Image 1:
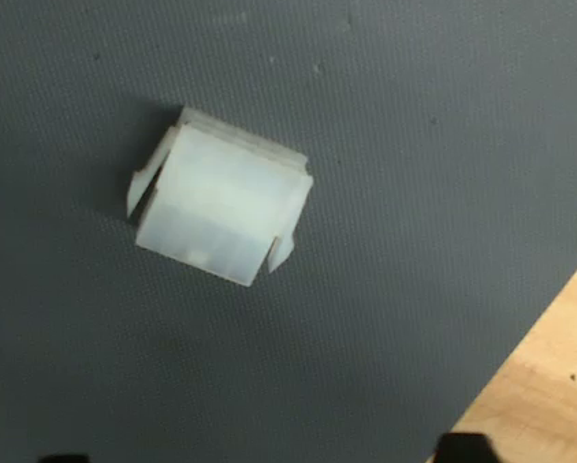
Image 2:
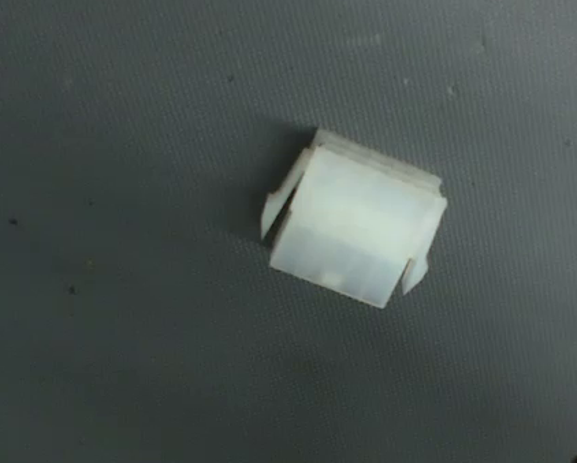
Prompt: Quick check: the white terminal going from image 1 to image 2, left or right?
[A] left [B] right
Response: B

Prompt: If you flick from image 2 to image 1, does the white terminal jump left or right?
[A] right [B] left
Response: B

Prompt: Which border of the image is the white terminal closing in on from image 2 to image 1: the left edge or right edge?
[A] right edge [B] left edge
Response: B

